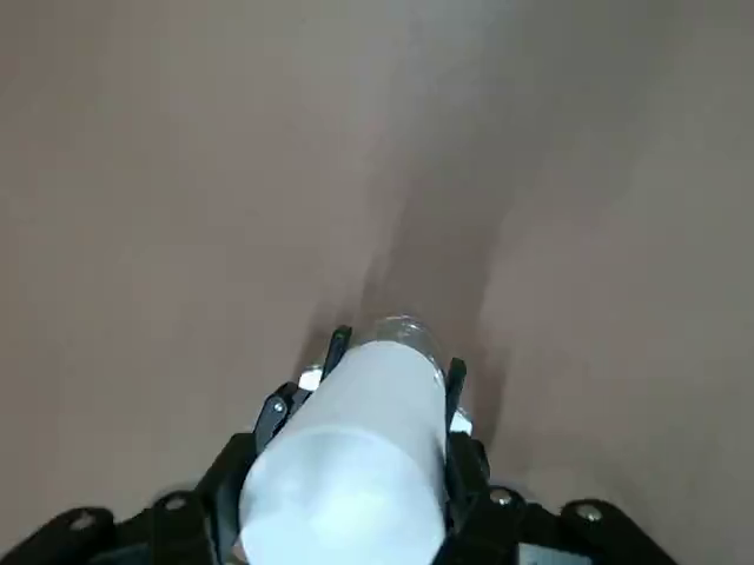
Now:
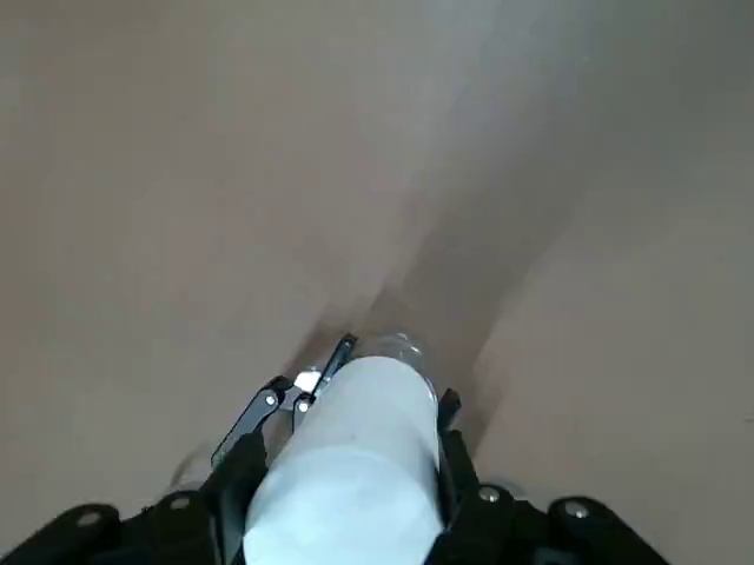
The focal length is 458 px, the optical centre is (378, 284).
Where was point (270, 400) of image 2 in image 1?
[278, 407]
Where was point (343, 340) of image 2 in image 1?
[335, 333]
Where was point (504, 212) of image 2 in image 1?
[471, 172]
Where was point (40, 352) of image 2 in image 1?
[55, 409]
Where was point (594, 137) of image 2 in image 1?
[543, 76]
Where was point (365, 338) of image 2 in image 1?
[361, 326]
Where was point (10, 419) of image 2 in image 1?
[42, 480]
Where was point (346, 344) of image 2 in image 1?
[339, 335]
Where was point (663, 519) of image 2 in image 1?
[699, 443]
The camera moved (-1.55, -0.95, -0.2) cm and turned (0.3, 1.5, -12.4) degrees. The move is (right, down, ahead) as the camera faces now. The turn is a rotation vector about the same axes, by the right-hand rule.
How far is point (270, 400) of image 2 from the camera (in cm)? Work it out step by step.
Same point in image 1: (278, 407)
Lens distortion: small
With the camera's turn undone = (278, 407) rotated by (-0.3, -1.5, 12.4) degrees = (241, 385)
Disparity in x = 241 − 270 = -29 px
Pixels from centre = 241 − 378 = -137 px
Depth = (focal length × move right − pixels from centre × move ahead) ÷ disparity = (458 × (-1.55) − (-137) × (-0.2)) ÷ (-29) = (-709.9 − 27.4) ÷ (-29) = -737.3 ÷ (-29) = 25.4 cm
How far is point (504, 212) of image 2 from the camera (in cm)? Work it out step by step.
Same point in image 1: (471, 172)
Lens distortion: small
With the camera's turn undone = (471, 172) rotated by (-0.3, -1.5, 12.4) degrees = (480, 196)
Disparity in x = 480 − 504 = -24 px
Pixels from centre = 480 − 378 = 102 px
Depth = (focal length × move right − pixels from centre × move ahead) ÷ disparity = (458 × (-1.55) − 102 × (-0.2)) ÷ (-24) = (-709.9 − (-20.4)) ÷ (-24) = -689.5 ÷ (-24) = 28.7 cm
